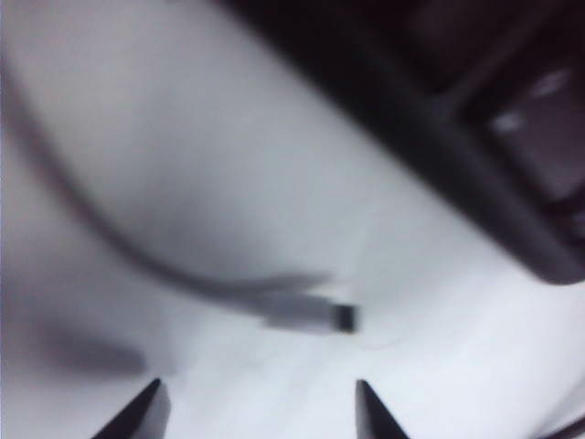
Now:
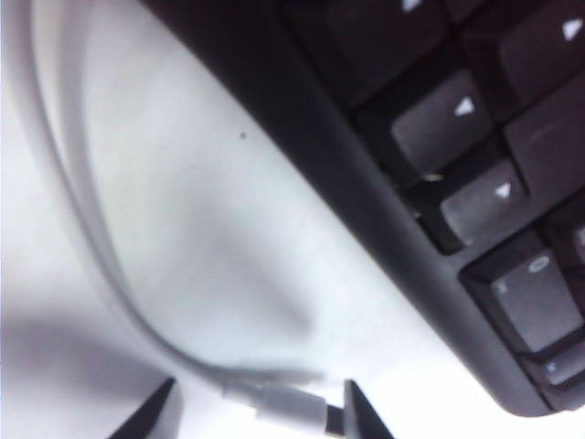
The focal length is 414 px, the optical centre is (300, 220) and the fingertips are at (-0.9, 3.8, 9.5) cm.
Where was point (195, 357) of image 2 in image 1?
[187, 272]
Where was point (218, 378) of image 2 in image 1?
[217, 293]
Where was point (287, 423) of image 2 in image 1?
[294, 329]
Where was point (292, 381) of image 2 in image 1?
[300, 287]
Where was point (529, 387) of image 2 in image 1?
[565, 249]
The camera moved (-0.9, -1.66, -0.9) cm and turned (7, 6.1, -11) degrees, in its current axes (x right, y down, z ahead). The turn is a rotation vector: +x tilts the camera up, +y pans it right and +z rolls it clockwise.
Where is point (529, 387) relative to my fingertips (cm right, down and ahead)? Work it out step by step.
Match in image 1: (565, 249)
Lens distortion: small
With the camera's turn undone = (565, 249) rotated by (-7, -6.1, 11) degrees = (497, 342)
Shift in y = 342 - 387 = -45 px
Pixels from centre = 342 - 220 = 122 px
Depth = (focal length × move down - pixels from centre × move ahead) / shift = (414 × (-1.66) - 122 × (-0.9)) / (-45) = (-687.24 - (-109.8)) / (-45) = -577.44 / (-45) = 12.8 cm
Right of the camera = (x - centre x) × depth / focal length = (529 - 300) × 12.8 / 414 = 7.1 cm
Down from the camera = (y - centre y) × depth / focal length = (387 - 220) × 12.8 / 414 = 5.2 cm
Offset = (right, down, depth) - fingertips = (7.1, 5.2, 12.8) - (-0.9, 3.8, 9.5) = (8.0, 1.4, 3.3) cm
Between the fingers? no
